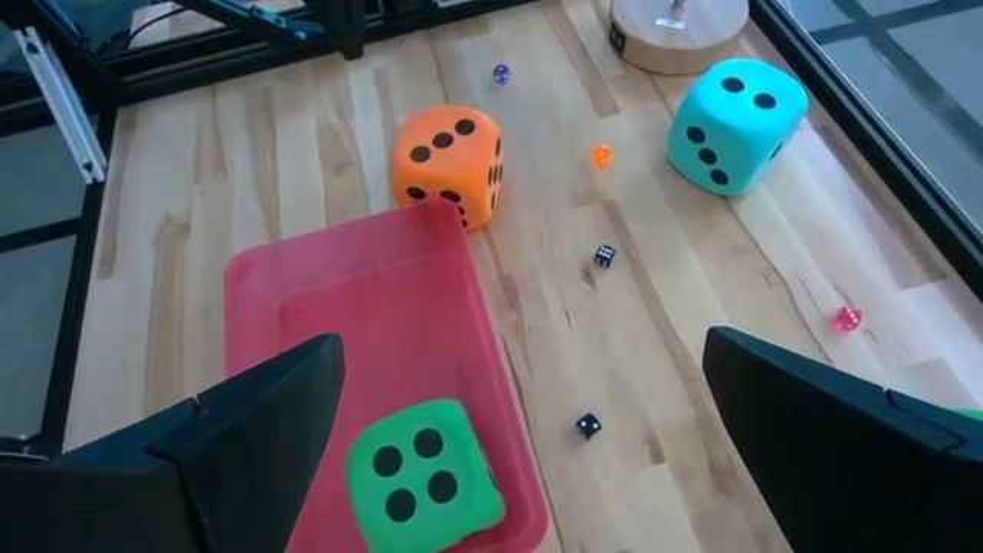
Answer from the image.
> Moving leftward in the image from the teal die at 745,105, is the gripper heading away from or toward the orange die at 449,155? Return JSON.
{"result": "toward"}
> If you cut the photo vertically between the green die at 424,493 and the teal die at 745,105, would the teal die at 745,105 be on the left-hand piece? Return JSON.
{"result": "no"}
